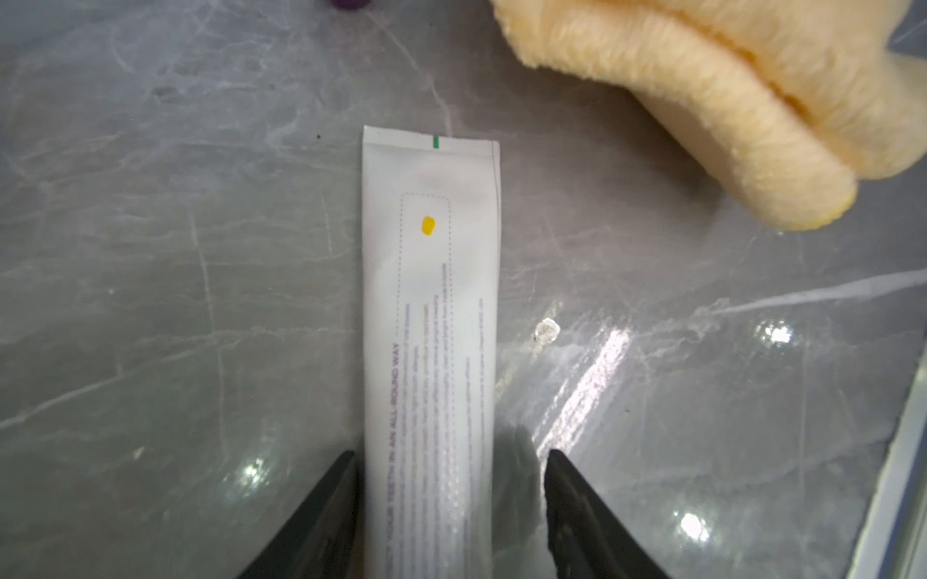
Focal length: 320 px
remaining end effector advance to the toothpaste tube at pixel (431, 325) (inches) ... 0.9
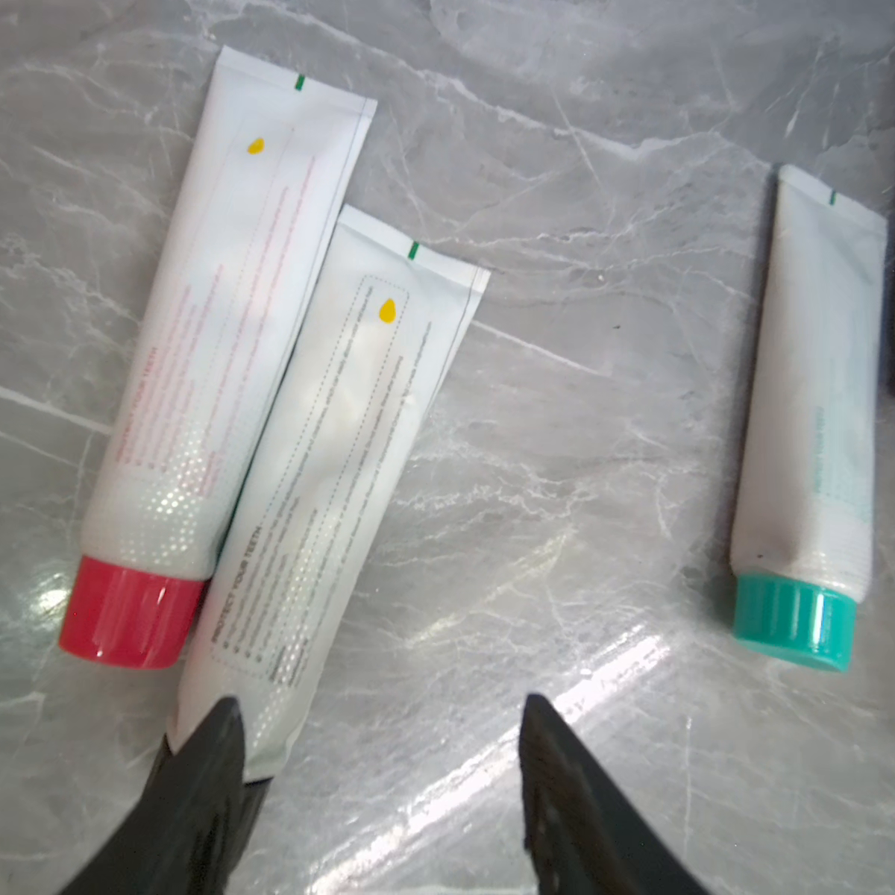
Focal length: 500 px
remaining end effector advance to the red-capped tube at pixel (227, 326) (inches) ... 2.7
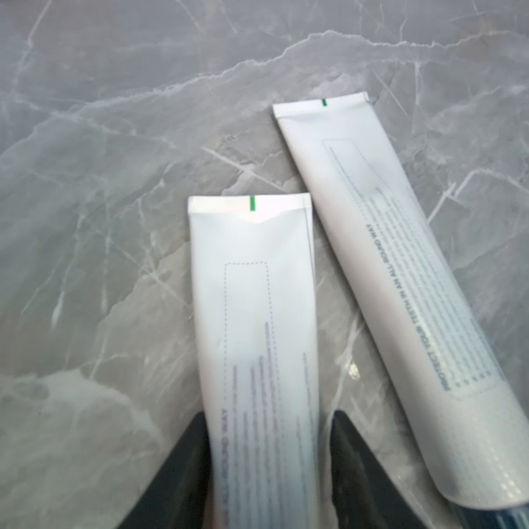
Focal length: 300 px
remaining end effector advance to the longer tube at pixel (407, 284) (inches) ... 1.1
